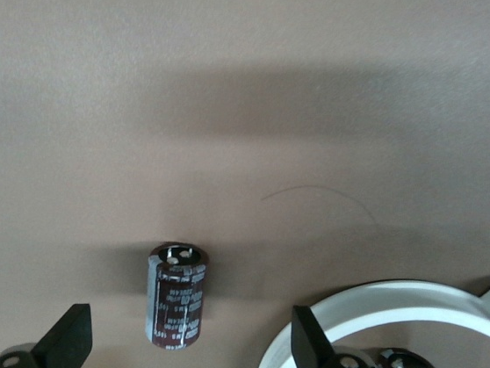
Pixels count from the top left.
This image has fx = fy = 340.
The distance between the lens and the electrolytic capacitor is 16.3cm.
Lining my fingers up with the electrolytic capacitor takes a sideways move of 0.7cm to the left.
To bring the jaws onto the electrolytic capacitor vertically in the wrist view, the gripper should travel 1.5cm up.
